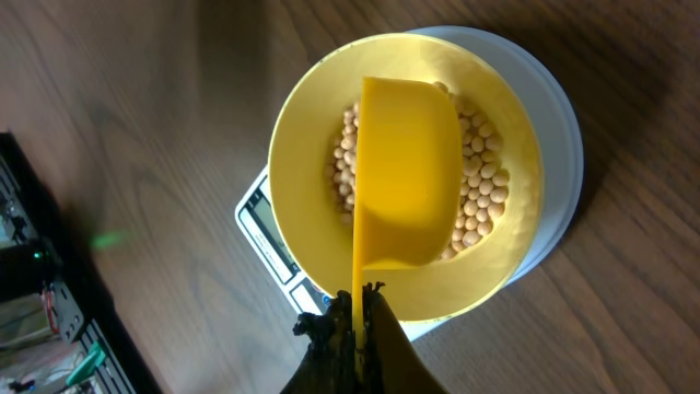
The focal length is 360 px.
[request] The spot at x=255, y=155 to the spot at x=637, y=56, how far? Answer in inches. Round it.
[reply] 10 in.
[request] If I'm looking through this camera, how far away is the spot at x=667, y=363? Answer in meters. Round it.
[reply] 0.18 m.
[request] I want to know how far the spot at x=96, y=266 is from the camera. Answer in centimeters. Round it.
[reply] 42 cm.
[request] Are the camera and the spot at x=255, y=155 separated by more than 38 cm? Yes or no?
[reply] No.
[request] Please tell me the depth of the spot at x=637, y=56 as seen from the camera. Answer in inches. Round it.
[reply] 7 in.
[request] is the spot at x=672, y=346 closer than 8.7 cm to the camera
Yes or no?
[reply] No.
